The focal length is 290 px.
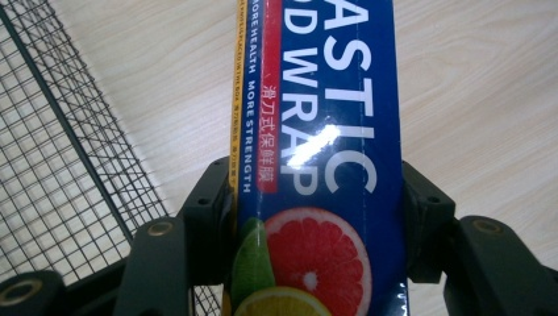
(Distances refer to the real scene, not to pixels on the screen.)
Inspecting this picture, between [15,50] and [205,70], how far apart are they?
0.521 feet

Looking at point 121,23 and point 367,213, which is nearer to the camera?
point 367,213

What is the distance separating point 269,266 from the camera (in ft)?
0.246

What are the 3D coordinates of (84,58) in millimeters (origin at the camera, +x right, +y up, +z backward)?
(-166, 85, -242)

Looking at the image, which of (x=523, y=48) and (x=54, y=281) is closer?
(x=54, y=281)

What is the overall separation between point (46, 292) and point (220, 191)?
42 mm

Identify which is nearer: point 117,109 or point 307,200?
point 307,200

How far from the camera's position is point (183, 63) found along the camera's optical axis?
0.246m

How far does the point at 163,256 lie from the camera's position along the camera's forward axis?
0.196ft

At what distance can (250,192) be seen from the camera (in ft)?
0.263

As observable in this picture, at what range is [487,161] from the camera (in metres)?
0.255

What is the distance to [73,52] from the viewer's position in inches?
9.51

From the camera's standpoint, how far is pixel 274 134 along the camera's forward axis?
0.271ft

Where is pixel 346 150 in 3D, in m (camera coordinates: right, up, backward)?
(0.019, 0.002, -0.083)

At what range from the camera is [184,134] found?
24.5 centimetres

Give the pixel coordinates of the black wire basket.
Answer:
(59, 163)

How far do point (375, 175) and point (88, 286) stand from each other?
0.251 ft

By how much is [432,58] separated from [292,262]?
25.3cm

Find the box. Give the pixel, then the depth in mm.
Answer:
(323,152), 82 mm
